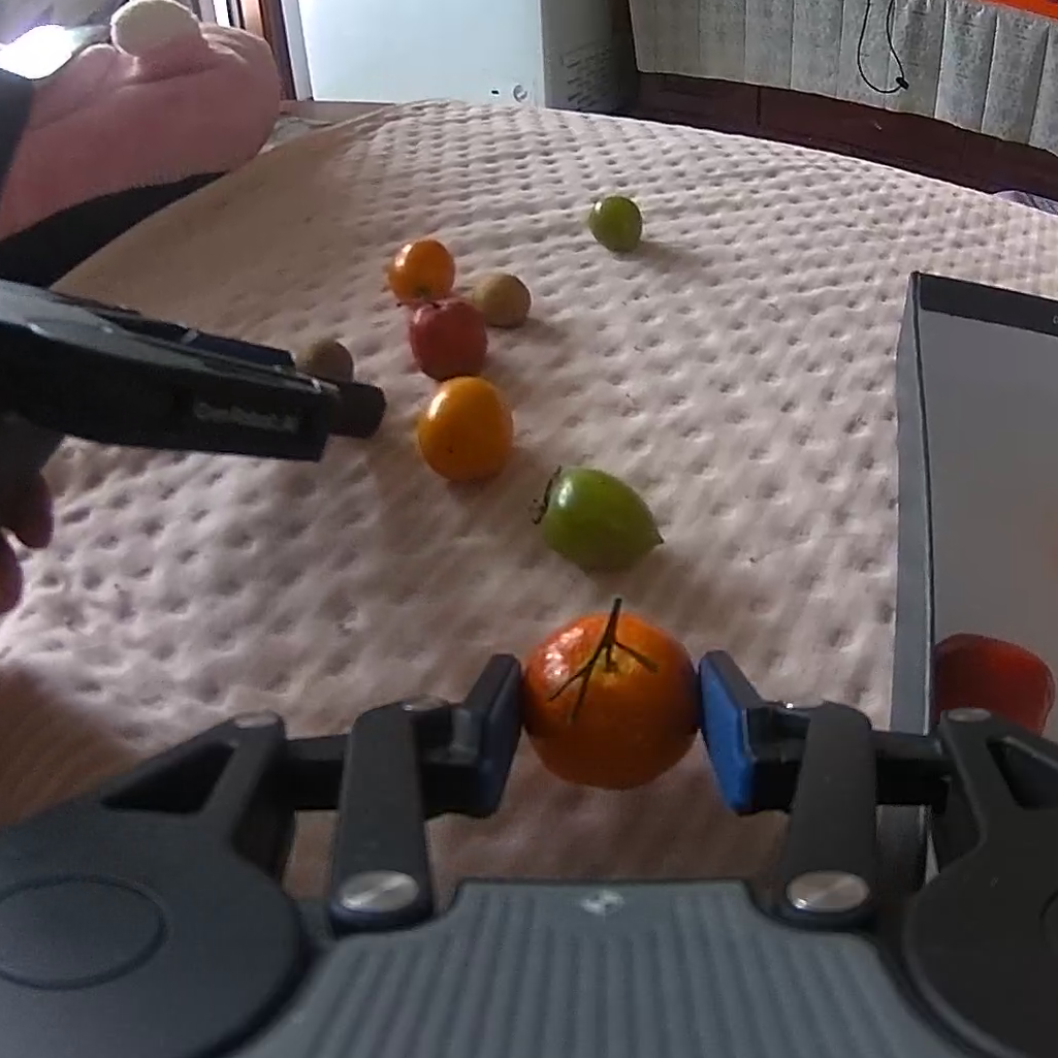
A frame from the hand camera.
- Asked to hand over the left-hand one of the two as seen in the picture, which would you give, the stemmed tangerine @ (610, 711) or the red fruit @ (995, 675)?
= the stemmed tangerine
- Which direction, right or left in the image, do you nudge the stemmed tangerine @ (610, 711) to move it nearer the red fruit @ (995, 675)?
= right
